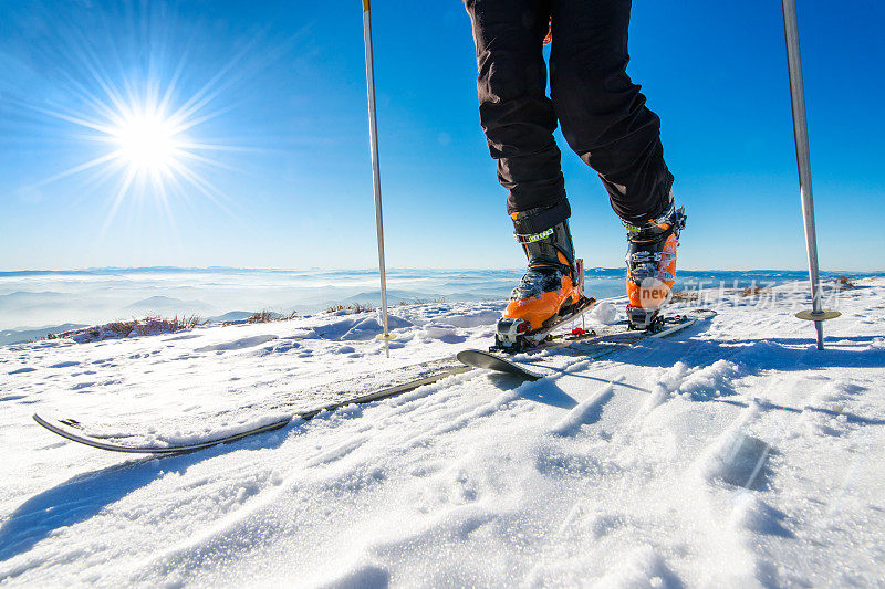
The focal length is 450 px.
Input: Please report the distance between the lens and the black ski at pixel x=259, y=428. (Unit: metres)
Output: approx. 0.871m
